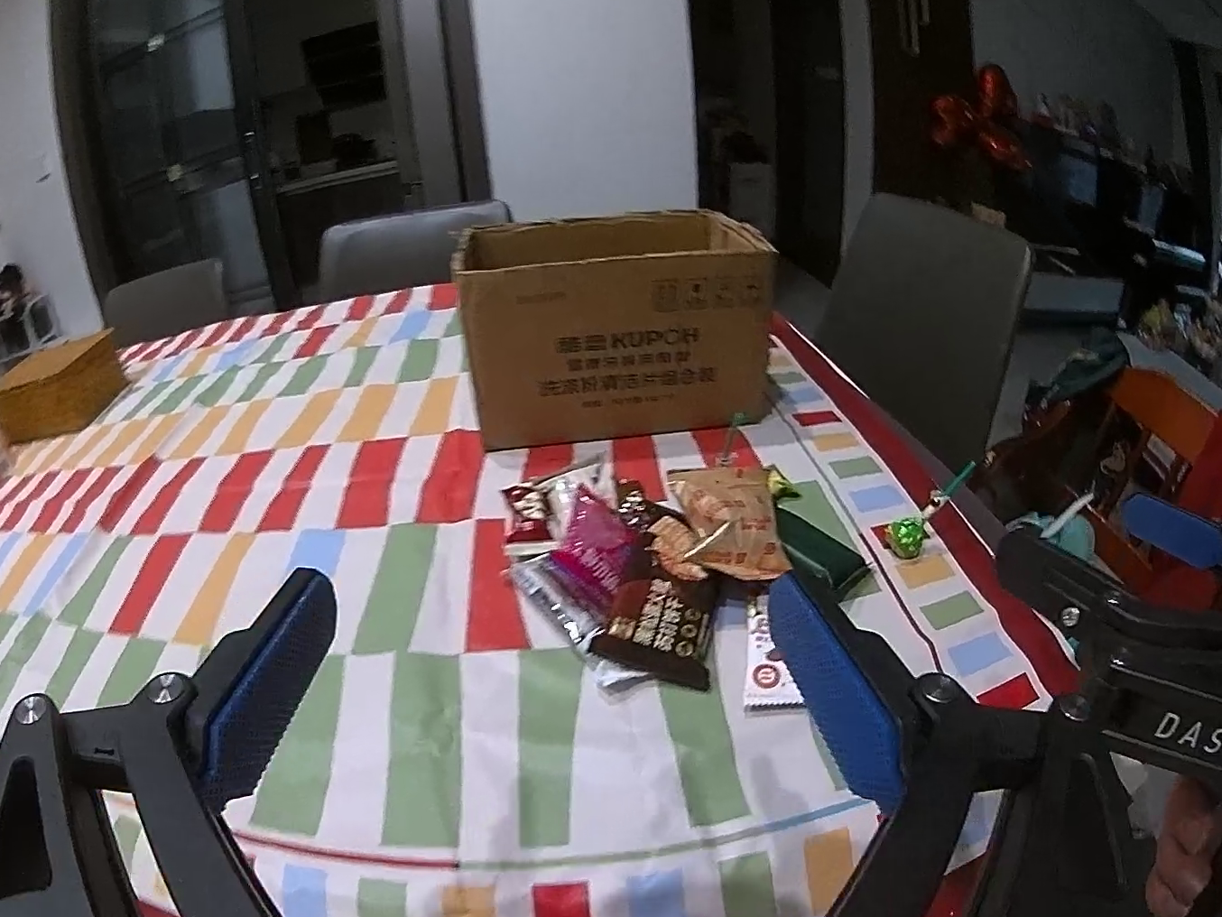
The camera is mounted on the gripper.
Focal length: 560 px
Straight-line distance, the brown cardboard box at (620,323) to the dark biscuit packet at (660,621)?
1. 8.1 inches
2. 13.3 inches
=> 1. 8.1 inches
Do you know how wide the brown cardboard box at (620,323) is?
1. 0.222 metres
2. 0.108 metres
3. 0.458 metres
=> 1. 0.222 metres
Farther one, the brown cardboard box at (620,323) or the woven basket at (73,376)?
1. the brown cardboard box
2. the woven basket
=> 2. the woven basket
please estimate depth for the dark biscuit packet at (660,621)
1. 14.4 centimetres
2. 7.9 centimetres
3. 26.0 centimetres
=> 3. 26.0 centimetres
